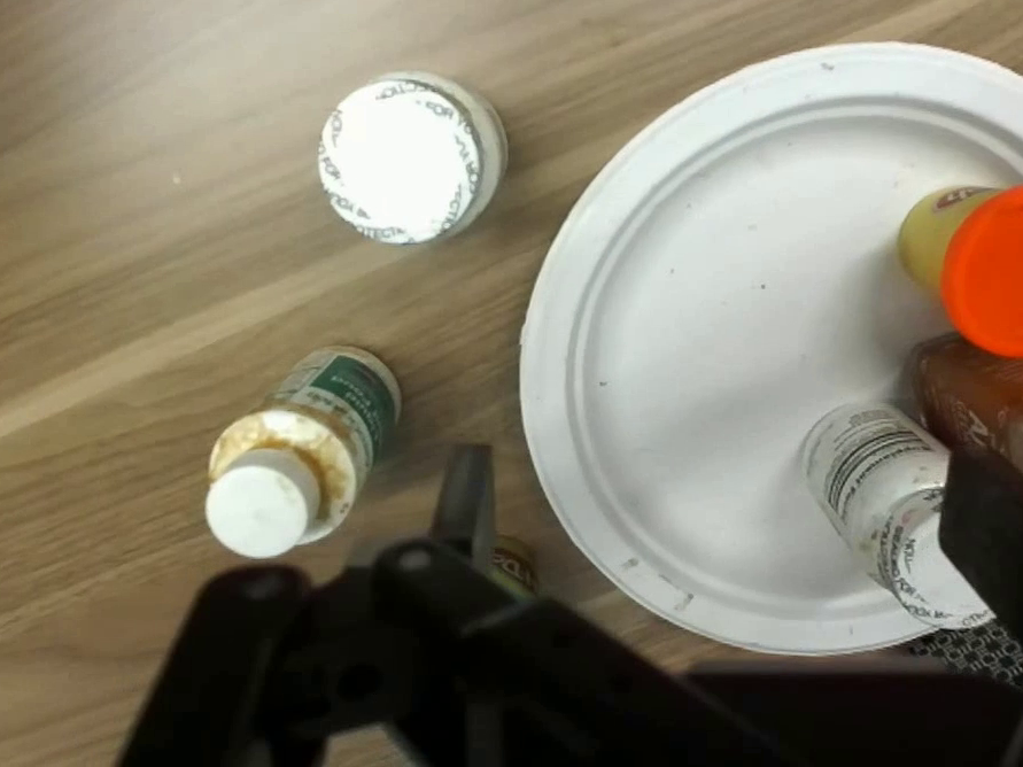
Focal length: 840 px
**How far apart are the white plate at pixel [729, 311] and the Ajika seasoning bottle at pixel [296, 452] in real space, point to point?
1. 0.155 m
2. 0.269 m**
1

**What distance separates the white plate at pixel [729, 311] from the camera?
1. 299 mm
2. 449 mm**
1

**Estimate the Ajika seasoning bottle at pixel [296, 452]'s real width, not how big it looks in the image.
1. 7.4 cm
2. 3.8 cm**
2

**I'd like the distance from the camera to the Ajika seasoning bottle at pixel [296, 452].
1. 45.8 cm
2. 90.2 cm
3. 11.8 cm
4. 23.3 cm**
4

